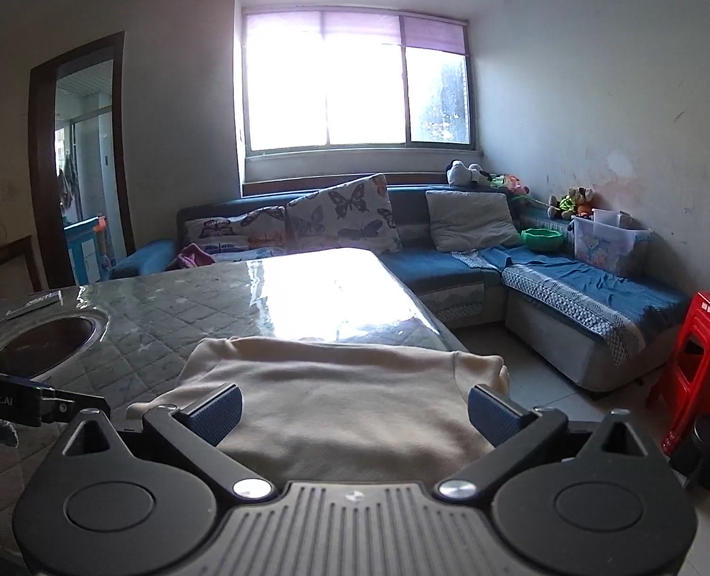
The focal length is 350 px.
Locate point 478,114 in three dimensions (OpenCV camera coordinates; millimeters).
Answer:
(1148, -1637, 2852)

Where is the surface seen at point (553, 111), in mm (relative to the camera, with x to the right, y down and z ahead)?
(1371, -1240, 1929)

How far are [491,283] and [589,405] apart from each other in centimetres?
78.1

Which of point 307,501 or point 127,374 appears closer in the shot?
point 307,501

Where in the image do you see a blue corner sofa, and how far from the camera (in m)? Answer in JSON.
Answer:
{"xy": [567, 296], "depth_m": 1.283}

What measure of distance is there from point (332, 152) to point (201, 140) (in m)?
1.126

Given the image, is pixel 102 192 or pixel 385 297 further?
pixel 102 192

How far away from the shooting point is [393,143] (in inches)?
114.42

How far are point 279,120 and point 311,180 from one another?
0.719 meters

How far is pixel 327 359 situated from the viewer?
1.015 feet

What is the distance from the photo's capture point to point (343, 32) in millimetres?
2459

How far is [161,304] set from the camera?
524mm

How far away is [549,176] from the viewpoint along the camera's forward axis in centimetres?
214.2

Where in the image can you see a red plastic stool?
[699,367]

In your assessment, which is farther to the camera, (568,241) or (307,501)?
(568,241)

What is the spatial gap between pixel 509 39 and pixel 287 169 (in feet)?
7.080

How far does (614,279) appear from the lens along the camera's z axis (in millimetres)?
1365

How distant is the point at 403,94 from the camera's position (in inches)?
109.40

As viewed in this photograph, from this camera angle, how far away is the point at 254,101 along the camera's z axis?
8.388 feet
